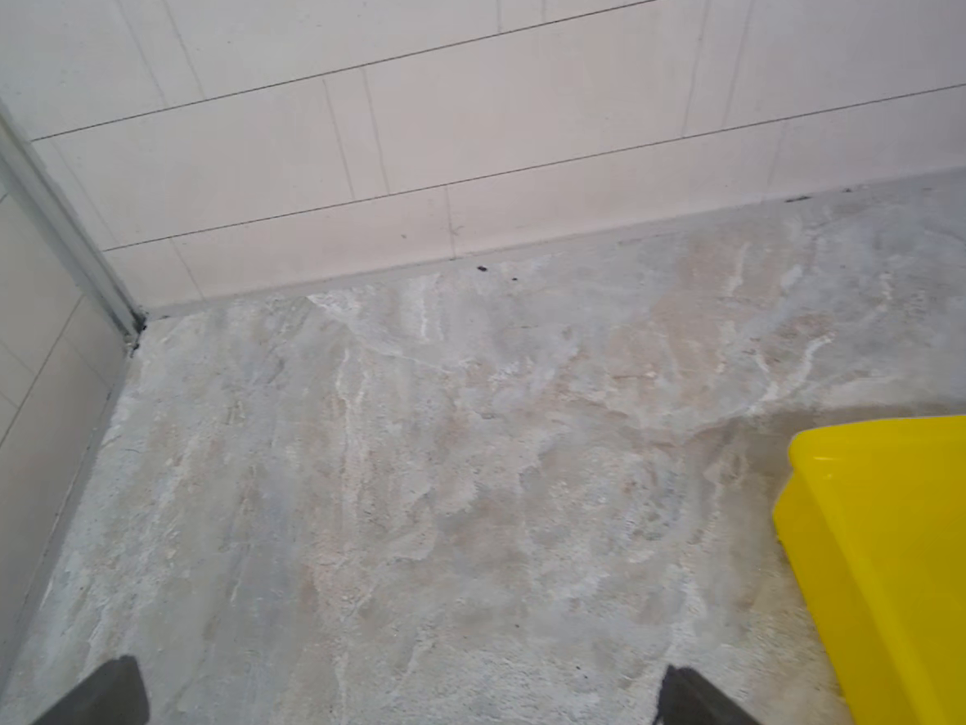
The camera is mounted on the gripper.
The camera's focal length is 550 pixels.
**Question:** What is the fingertip distance to the yellow bin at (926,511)?
a. 84.0 cm
b. 41.5 cm
**Answer:** b

